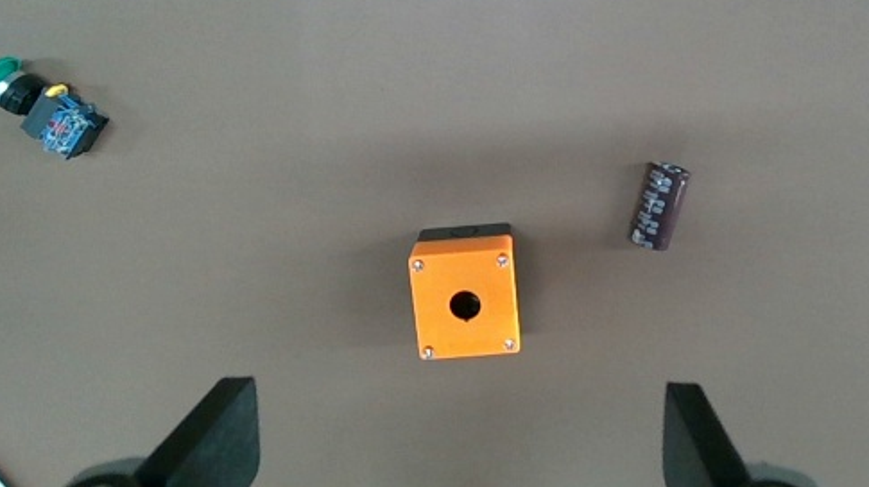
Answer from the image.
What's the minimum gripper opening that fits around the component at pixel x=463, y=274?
approx. 0.071 meters
